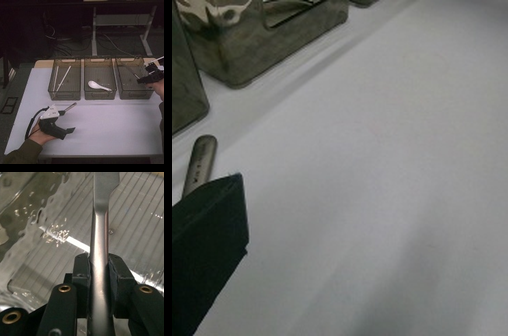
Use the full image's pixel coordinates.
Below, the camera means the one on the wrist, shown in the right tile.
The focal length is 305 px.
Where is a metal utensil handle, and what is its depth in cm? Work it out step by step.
Location: (200, 162)
Endpoints: (188, 164), (211, 169)
Size in the image = sqrt((211 - 188)**2 + (169 - 164)**2) = 24 px
Real size ~ 1.4 cm
Depth = focal length * real size / size in the image = 305 * 1.4 / 24 = 17.8 cm
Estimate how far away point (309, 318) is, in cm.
13.1
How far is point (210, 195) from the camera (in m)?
0.07
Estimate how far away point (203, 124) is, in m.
0.20
